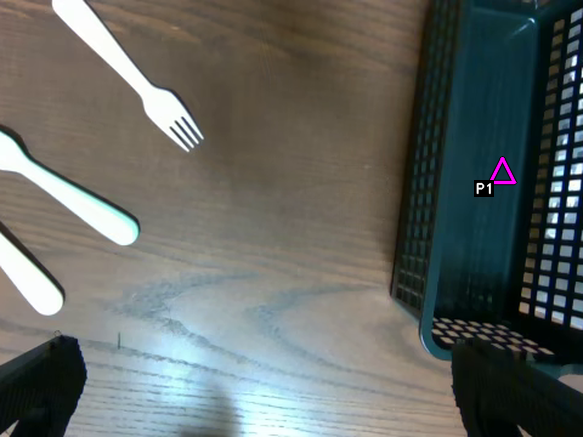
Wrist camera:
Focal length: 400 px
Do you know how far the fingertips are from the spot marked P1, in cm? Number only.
32.8
